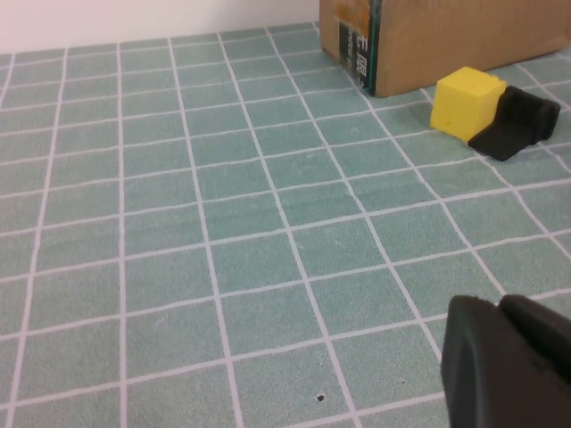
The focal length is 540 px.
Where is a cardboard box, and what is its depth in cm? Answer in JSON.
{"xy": [397, 45], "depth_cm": 42.8}
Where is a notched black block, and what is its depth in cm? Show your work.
Position in the image: (524, 122)
Endpoints: (496, 159), (539, 97)
Apparent span = √((539 - 496)² + (159 - 97)²) = 75 px
Real span ≈ 5.0 cm
Depth = focal length · real span / apparent span = 540 · 5.0 / 75 = 36.0 cm
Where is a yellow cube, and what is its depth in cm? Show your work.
Position in the image: (468, 94)
Endpoints: (451, 135), (477, 70)
Apparent span = √((477 - 451)² + (135 - 70)²) = 70 px
Real span ≈ 5.0 cm
Depth = focal length · real span / apparent span = 540 · 5.0 / 70 = 38.6 cm
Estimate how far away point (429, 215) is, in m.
0.33
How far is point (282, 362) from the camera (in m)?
0.26
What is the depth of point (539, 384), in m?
0.07
